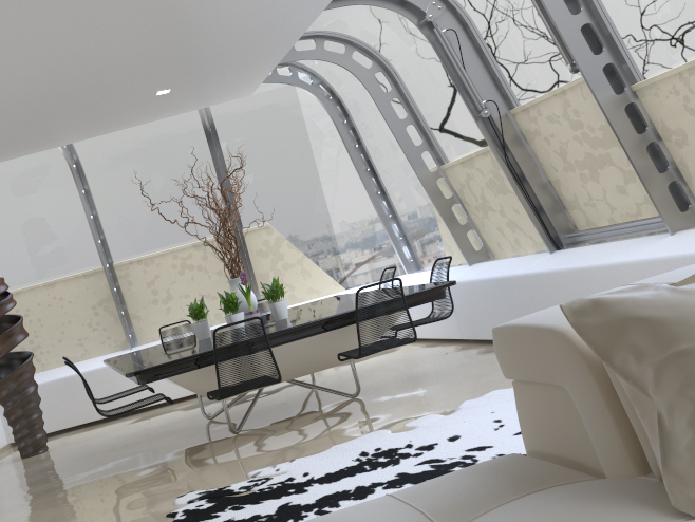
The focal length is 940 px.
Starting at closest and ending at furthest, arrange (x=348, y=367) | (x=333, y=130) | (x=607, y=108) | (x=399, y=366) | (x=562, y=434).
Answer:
1. (x=562, y=434)
2. (x=607, y=108)
3. (x=399, y=366)
4. (x=348, y=367)
5. (x=333, y=130)

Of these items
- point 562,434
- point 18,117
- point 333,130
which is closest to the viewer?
point 562,434

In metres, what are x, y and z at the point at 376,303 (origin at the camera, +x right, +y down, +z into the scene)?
(0.20, 0.31, 6.70)

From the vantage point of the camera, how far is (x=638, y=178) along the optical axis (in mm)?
6724

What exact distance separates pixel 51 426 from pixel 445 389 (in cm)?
538

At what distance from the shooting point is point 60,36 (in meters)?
5.69

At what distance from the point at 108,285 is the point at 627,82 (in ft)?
21.4

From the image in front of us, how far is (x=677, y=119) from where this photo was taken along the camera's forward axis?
6.07 meters

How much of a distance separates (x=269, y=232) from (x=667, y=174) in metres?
5.37

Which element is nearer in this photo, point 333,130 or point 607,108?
point 607,108

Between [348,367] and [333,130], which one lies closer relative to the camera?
[348,367]

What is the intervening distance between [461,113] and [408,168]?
1.64 m

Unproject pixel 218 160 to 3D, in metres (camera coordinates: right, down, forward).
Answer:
(-1.42, -1.11, 10.25)

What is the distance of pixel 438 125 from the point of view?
29.3ft

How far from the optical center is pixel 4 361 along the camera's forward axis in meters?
9.41

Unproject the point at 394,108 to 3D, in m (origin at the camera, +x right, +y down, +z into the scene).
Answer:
(0.47, -1.54, 9.52)

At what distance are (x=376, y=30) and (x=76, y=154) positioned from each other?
3.72 metres

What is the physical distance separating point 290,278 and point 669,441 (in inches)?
355

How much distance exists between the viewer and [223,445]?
22.9 ft

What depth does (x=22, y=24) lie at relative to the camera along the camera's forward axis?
528 centimetres

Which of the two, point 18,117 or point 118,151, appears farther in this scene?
point 118,151

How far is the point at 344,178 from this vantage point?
10.8 m

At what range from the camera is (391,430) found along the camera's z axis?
5.94 metres
